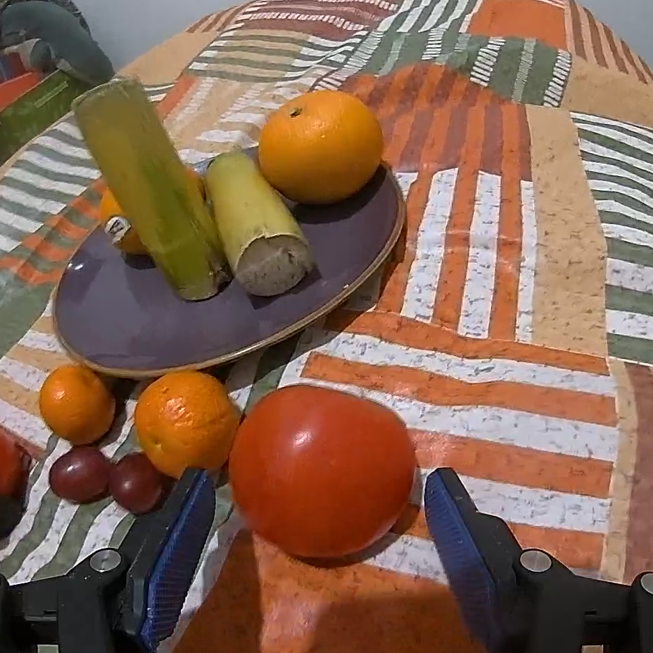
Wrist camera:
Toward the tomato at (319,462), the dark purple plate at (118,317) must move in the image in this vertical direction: down.
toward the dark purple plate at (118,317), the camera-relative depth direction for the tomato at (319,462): farther
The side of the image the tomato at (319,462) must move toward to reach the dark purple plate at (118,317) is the left.
